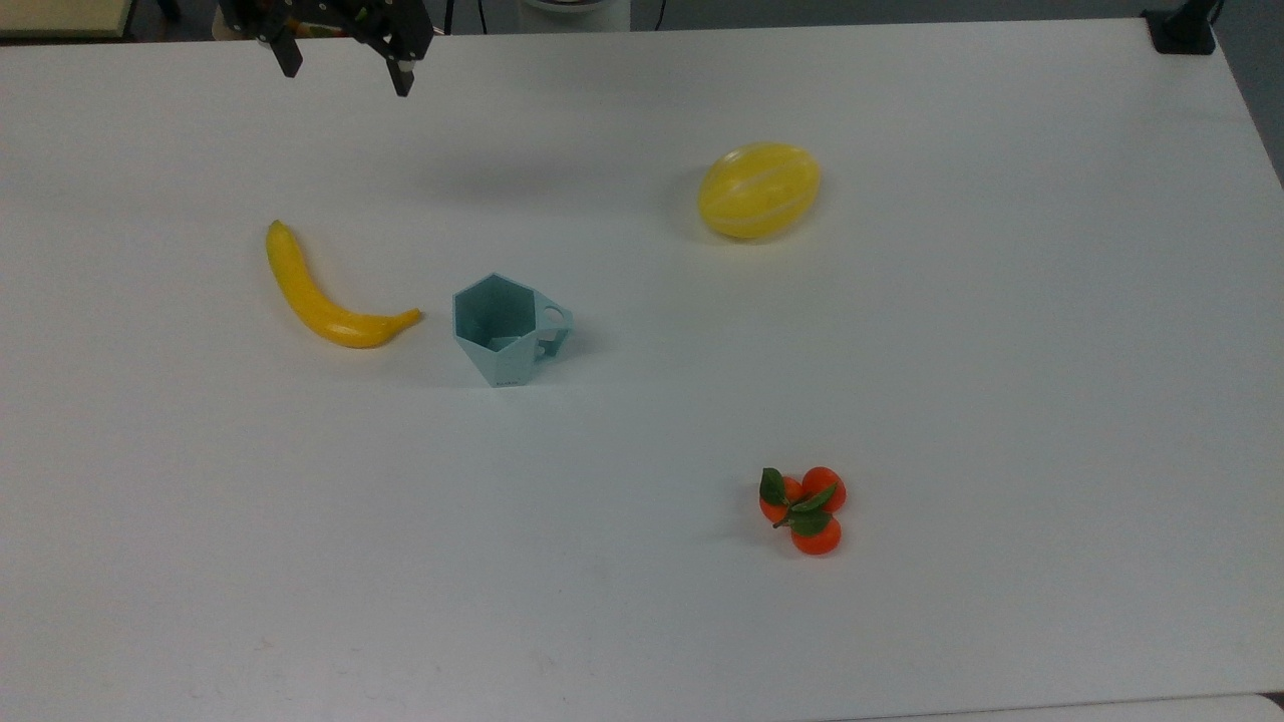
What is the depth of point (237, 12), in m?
0.65
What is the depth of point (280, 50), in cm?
68.1
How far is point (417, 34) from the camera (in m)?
0.65
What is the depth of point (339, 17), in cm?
62.3
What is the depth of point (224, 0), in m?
0.64
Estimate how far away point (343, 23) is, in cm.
63.0
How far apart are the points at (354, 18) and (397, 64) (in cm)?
4.7
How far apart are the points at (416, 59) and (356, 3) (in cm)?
5.5
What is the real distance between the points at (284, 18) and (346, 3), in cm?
5.3
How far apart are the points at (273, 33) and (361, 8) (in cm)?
8.6
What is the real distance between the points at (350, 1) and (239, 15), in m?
0.10
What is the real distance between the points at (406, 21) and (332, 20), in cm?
5.3
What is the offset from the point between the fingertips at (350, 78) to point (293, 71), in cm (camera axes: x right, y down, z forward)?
-4.4, -0.4, -0.4
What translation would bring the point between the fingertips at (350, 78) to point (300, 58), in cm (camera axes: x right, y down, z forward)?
-4.1, -1.7, 0.3
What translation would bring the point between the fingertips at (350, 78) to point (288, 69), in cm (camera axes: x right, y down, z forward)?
-4.5, -0.4, -1.1
